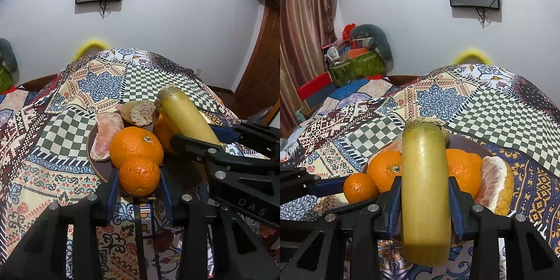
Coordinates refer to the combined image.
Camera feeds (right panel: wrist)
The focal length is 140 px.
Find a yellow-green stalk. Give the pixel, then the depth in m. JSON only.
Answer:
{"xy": [424, 190], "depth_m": 0.093}

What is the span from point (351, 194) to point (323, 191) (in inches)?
1.29

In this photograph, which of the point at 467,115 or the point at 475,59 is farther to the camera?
the point at 475,59

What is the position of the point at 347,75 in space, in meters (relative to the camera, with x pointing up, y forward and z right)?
(0.677, 1.282, -0.759)

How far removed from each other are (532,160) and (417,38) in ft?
4.64

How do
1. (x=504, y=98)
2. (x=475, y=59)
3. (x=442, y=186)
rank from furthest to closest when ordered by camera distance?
(x=475, y=59) → (x=504, y=98) → (x=442, y=186)

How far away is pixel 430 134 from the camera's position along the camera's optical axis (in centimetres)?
11.4

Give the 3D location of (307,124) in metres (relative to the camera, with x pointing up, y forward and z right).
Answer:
(0.093, 0.633, -0.633)

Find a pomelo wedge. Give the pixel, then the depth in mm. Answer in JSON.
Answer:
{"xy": [494, 185], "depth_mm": 126}

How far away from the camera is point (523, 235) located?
1.84 inches

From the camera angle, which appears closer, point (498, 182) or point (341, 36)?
point (498, 182)

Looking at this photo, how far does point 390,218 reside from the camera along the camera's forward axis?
0.231ft

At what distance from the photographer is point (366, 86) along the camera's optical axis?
86.7 centimetres

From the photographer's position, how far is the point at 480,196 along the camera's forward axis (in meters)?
0.13

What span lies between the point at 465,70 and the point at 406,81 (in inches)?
19.68

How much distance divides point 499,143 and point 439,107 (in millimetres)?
160

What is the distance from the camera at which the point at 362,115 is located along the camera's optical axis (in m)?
0.31

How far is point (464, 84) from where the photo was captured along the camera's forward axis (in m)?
0.37

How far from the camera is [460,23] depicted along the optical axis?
34.99 inches
